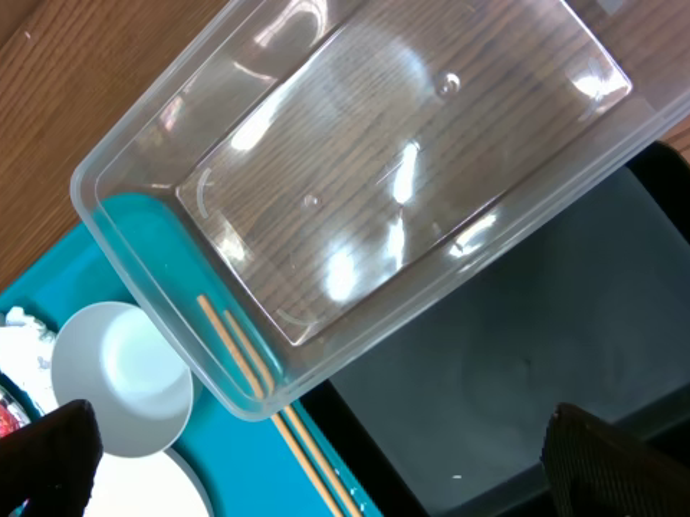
Are the camera and pixel (28, 368) more than 8 in apart? Yes
Depth estimate for pixel (36, 319), please. In this image, the depth of pixel (36, 319) is roughly 14.9 in.
How far apart are pixel (65, 200) and pixel (293, 277) in real space, point to point? From pixel (65, 200) to pixel (293, 277) it is 8.3 in.
What distance is pixel (48, 177) from the camera at? Looking through the camera, pixel (48, 177) is about 15.0 in away.
Tell me the distance from the camera to pixel (177, 359). The distance between the lens and pixel (177, 359) is 14.4 in.
Work out how far pixel (293, 277) is from the camera's viewpoint. In this image, the depth of pixel (293, 277) is roughly 13.7 in.
